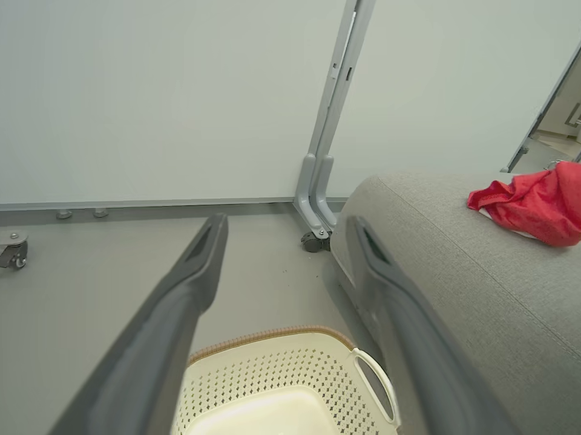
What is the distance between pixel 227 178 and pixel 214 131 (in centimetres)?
14.8

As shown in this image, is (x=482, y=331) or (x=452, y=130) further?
(x=452, y=130)

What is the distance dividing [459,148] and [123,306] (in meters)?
1.25

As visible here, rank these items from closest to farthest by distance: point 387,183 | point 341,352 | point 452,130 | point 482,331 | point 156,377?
point 156,377 → point 482,331 → point 341,352 → point 387,183 → point 452,130

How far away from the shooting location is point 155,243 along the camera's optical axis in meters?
0.78

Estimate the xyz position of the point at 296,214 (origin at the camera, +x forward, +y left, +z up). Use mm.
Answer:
(1044, -22, 14)

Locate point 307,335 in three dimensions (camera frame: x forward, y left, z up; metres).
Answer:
(0.497, -0.028, -0.195)

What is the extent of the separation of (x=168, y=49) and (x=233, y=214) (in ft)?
1.65

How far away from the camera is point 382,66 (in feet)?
2.75

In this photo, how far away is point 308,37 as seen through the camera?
0.71 meters

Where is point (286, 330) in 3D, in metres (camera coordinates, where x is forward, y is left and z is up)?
(0.472, 0.006, -0.177)

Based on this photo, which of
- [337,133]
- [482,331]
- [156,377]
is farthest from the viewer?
[337,133]

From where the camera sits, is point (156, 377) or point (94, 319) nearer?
point (156, 377)

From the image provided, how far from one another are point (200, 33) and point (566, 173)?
0.72 metres

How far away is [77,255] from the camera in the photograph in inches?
27.16

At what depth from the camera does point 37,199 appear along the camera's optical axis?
68.1 centimetres

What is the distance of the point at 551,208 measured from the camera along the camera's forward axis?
44.8cm

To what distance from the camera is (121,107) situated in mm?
641

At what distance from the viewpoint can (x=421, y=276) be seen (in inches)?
19.29

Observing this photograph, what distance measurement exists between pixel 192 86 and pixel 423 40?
2.200 feet

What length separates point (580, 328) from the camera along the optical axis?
35.3 centimetres

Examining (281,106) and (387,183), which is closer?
(387,183)

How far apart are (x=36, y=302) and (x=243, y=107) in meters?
0.64
